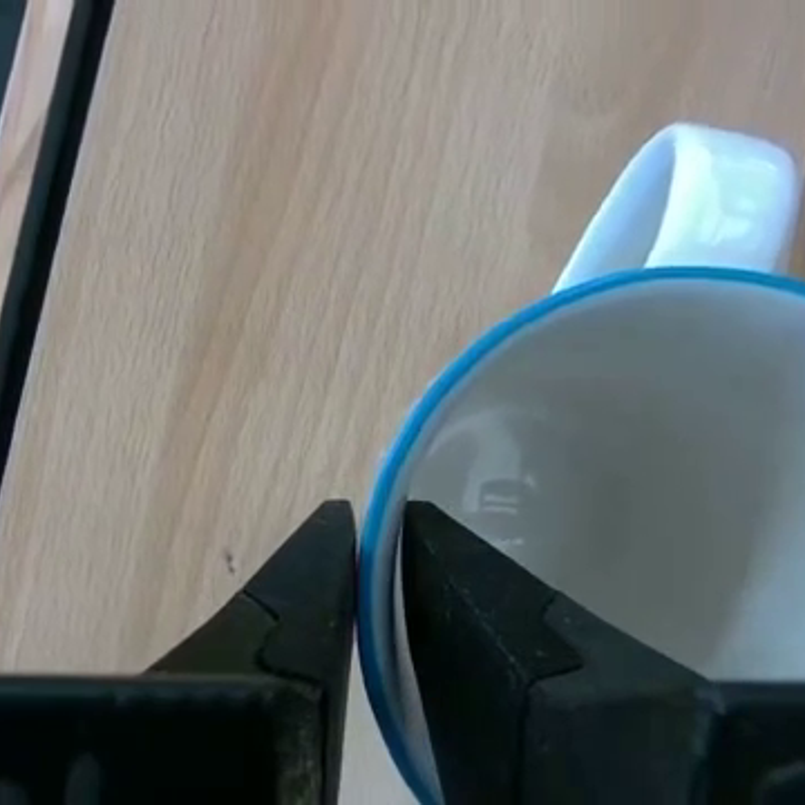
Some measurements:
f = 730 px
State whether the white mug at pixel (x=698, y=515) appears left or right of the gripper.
Right, that's it.

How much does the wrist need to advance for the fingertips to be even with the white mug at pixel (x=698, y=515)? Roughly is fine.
Still 2 centimetres.

